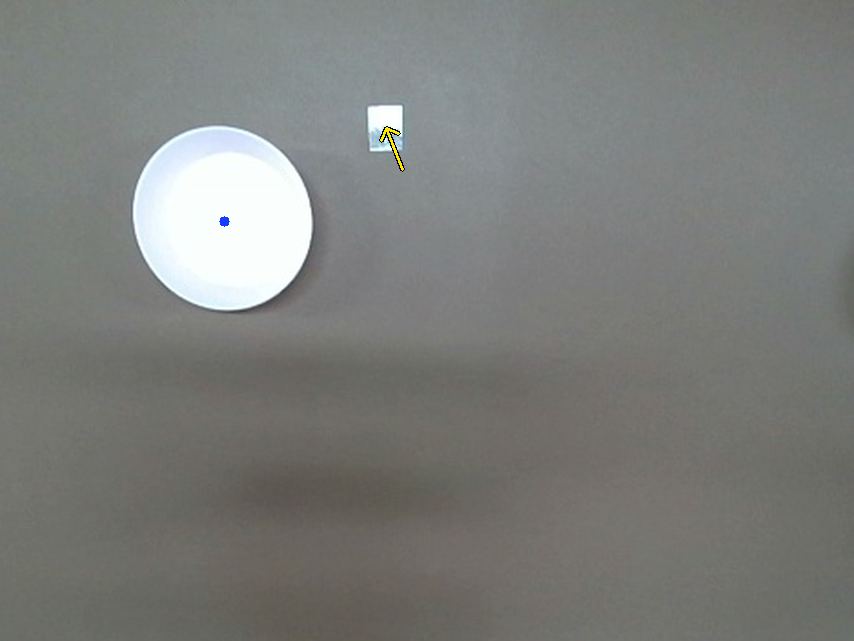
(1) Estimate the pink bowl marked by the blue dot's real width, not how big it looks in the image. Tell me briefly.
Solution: I'd put it at 4.9 inches.
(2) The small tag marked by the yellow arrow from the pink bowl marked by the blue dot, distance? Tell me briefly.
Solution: Estimated: 5.3 inches.
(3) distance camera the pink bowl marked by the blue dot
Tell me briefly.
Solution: I'd say 20.2 inches.
